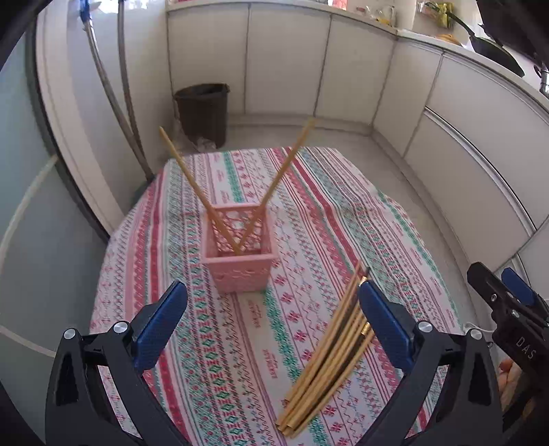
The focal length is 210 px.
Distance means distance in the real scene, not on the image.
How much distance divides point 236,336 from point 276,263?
12.1 centimetres

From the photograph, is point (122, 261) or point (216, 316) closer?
point (216, 316)

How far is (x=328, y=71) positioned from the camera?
34.77 inches

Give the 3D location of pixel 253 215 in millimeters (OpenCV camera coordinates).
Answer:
(-25, -11, 247)

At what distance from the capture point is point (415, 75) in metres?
0.664

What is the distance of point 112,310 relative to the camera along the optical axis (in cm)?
22.7

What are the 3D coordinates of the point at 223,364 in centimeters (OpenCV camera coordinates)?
(-6.2, 17.2, 21.1)

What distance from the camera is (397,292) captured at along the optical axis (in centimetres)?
28.9

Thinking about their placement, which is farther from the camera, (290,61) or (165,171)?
(290,61)

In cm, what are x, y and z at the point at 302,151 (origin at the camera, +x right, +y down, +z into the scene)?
(7.0, -18.3, 50.4)

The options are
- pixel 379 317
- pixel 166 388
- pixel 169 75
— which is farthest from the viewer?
pixel 169 75

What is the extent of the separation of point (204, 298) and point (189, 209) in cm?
16.9

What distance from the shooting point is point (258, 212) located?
0.242 metres

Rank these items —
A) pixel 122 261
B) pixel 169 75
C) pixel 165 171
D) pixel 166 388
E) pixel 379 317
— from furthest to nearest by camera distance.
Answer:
pixel 169 75
pixel 165 171
pixel 122 261
pixel 166 388
pixel 379 317

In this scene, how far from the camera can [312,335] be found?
246 millimetres

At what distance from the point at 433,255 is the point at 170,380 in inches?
35.44

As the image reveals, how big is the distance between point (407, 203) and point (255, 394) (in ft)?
3.140

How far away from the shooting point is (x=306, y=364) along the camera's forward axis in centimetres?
22.0

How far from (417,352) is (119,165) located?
738mm

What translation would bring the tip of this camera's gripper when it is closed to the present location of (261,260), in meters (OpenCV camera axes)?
(-0.012, 0.001, 0.073)

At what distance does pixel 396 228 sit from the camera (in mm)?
375

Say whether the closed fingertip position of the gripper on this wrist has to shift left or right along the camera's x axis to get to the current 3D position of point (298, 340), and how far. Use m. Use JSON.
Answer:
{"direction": "right", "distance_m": 0.031}

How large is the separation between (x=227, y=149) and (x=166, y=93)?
45.7 cm

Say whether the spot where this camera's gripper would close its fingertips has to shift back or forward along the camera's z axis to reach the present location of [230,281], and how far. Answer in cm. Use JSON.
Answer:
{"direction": "forward", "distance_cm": 11.3}

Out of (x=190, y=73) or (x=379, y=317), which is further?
(x=190, y=73)

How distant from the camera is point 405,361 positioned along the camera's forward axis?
2.11 inches

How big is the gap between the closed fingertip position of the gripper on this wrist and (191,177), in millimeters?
149
